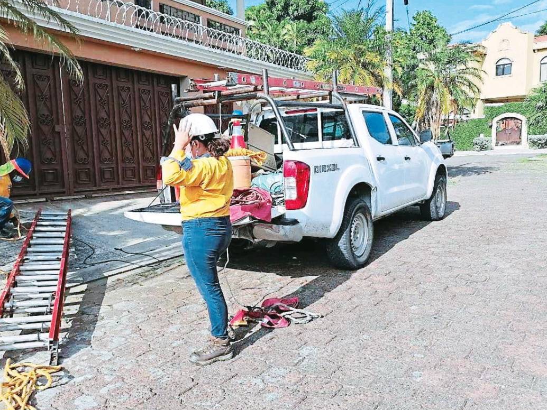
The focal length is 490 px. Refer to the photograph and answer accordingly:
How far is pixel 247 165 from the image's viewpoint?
511 centimetres

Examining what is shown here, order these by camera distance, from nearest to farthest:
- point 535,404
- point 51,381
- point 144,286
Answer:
point 535,404
point 51,381
point 144,286

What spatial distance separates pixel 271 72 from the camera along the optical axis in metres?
15.2

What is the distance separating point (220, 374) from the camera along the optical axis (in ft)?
11.0

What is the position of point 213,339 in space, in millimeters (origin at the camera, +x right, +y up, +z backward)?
(-441, -1003, -3622)

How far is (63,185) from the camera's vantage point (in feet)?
33.8

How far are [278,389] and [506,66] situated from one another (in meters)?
46.6

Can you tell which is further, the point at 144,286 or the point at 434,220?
the point at 434,220

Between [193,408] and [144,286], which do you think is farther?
[144,286]

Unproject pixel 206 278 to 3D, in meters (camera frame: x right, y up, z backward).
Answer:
(-0.48, -0.53, -3.55)

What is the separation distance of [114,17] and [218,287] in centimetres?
1032

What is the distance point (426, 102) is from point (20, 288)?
19.0 m

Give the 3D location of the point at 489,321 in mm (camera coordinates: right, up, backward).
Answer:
(1813, -981, -4065)

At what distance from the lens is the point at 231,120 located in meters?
6.52

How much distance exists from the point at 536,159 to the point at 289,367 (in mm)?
26927

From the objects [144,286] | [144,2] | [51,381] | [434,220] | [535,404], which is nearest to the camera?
[535,404]

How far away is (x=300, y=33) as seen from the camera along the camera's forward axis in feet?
112

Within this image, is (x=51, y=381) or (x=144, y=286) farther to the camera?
(x=144, y=286)

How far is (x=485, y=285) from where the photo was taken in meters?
5.04

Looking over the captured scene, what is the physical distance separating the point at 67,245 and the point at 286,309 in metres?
3.06

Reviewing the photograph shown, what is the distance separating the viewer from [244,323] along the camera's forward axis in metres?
4.18

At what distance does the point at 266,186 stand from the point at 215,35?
11367 millimetres

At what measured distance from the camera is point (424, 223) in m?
8.59
